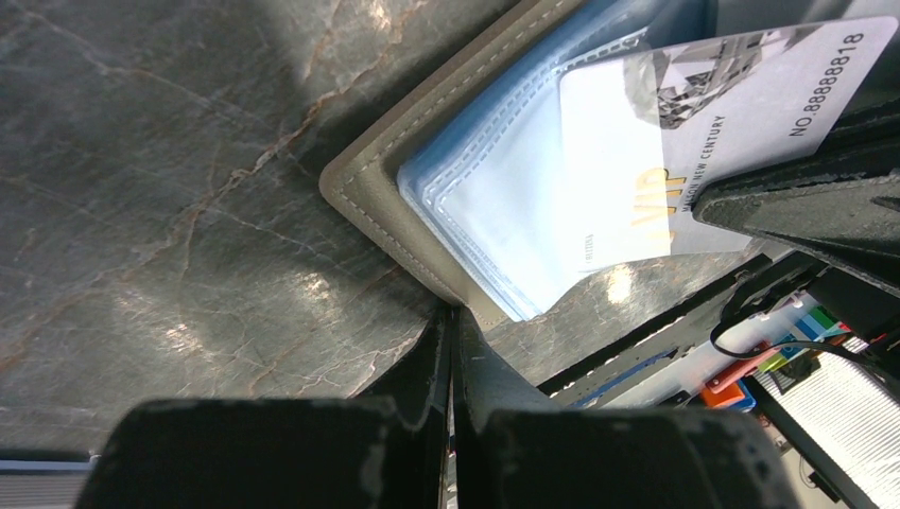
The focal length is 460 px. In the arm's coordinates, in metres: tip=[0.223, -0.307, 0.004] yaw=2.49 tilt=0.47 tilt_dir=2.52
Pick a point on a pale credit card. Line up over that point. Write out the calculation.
Pale credit card: pixel (689, 113)
Where the gripper would land: (450, 311)
Offset right in the picture ≈ 0.045 m
Offset up in the picture ≈ 0.072 m
Picture right, in the arm's axes = (cos(yaw), sin(yaw)) = (cos(2.49), sin(2.49)) = (-0.795, 0.606)
Picture up, in the arm's axes = (-sin(yaw), cos(yaw)) = (-0.606, -0.795)
Move = offset right · picture right + offset up · picture up = 0.045 · (-0.795, 0.606) + 0.072 · (-0.606, -0.795) = (-0.079, -0.030) m
Goal = tip + move = (0.223, -0.307) + (-0.079, -0.030) = (0.144, -0.337) m
Length of the move = √((-0.079)² + (-0.030)²) = 0.085 m
Lined up before the move (within 0.02 m)? 0.085 ≥ 0.02, so no
